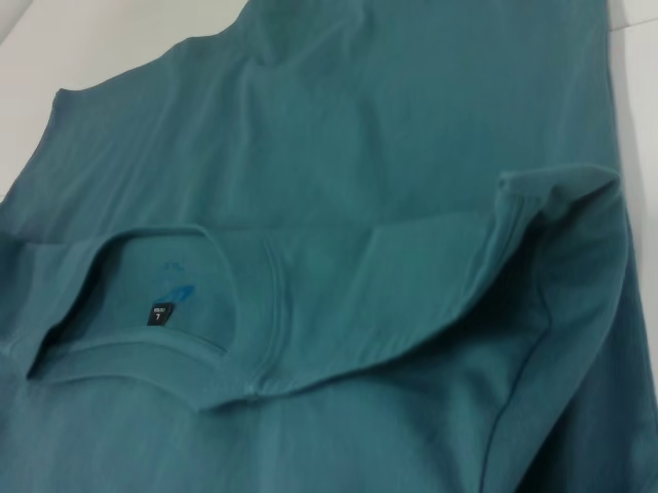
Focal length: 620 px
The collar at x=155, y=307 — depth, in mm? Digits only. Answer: 365
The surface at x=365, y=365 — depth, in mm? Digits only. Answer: 265
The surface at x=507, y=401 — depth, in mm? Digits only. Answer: 227
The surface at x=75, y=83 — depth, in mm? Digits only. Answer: 671
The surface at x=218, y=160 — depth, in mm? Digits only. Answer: 423
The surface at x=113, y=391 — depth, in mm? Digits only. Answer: 342
